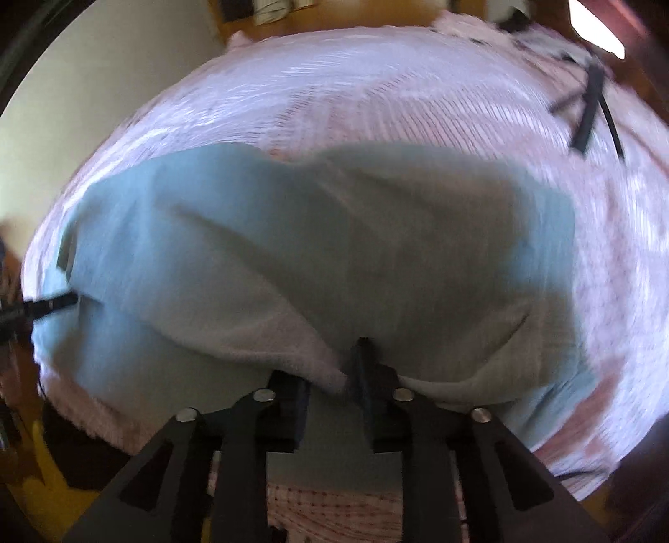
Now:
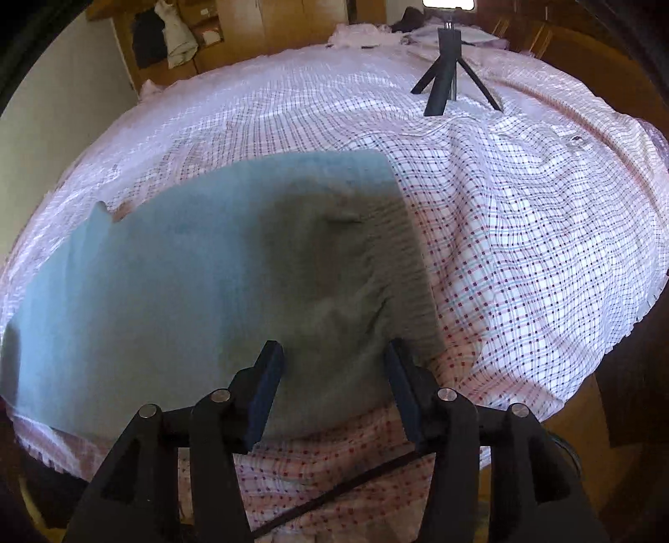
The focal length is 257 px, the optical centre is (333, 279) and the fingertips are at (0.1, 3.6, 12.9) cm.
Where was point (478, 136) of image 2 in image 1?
[626, 198]
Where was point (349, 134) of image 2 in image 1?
[524, 154]
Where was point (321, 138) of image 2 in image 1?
[493, 147]
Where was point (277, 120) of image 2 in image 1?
[429, 105]
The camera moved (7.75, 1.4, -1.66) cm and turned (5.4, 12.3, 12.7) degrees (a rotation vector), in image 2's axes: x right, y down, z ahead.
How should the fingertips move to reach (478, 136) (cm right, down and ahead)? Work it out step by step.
In image 1: (626, 198)
Lens distortion: too large to triangulate
Depth by eye: about 16.6 cm
Right of the camera: about 12.1 cm
Down from the camera: about -12.0 cm
Offset = (right, down, depth) - fingertips = (12.1, -12.0, 16.6) - (0.1, 3.6, 12.9) = (12.0, -15.6, 3.7) cm
If I closed now, would that point be between the fingertips? no
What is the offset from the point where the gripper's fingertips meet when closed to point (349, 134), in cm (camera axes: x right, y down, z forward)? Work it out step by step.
In image 1: (524, 154)
Lens distortion: too large to triangulate
Depth by eye: about 19.3 cm
Right of the camera: about 1.3 cm
Down from the camera: about -12.3 cm
Offset = (right, down, depth) - fingertips = (1.3, -12.3, 19.3) - (0.1, 3.6, 12.9) = (1.2, -15.9, 6.4) cm
If I closed now, would that point be between the fingertips? no
